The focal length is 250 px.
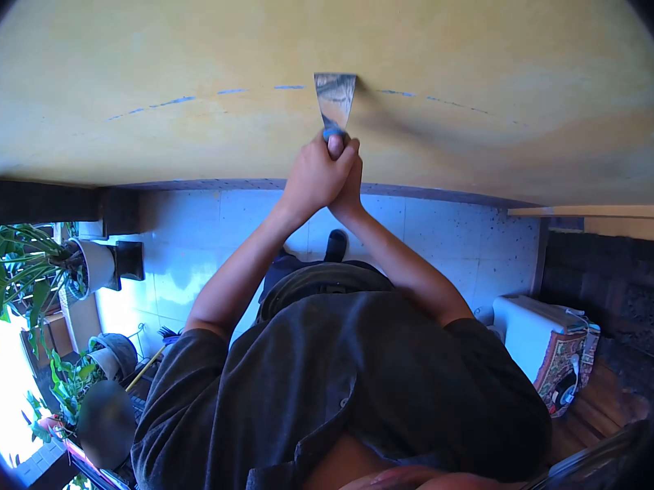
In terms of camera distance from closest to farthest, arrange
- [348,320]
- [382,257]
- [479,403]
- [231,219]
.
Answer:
[479,403], [348,320], [382,257], [231,219]

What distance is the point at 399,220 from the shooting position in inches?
58.28

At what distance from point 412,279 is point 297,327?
0.194m

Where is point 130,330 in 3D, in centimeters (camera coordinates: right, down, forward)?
(-168.7, 75.7, 158.7)

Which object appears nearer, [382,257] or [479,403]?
[479,403]

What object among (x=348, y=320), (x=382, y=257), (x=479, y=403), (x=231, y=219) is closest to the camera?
(x=479, y=403)

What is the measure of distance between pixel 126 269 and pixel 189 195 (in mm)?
787

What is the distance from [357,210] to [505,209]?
5.275 feet

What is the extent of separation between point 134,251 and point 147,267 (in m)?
0.177

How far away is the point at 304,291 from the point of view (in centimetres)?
43.7

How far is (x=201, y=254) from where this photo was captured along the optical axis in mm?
1588

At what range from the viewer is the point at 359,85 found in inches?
10.50

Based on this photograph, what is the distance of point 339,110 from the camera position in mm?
289

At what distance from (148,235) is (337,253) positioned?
4.672 ft

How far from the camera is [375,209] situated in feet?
4.824

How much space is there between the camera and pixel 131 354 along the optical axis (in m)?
1.408

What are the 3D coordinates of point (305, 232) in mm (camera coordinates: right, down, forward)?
(-127, -73, 1508)

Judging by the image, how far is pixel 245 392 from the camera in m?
0.210

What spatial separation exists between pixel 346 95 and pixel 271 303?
1.233 feet

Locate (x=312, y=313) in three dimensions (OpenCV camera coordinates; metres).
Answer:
(-0.021, 0.098, 0.351)

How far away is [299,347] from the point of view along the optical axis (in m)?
0.276

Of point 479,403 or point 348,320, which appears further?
point 348,320
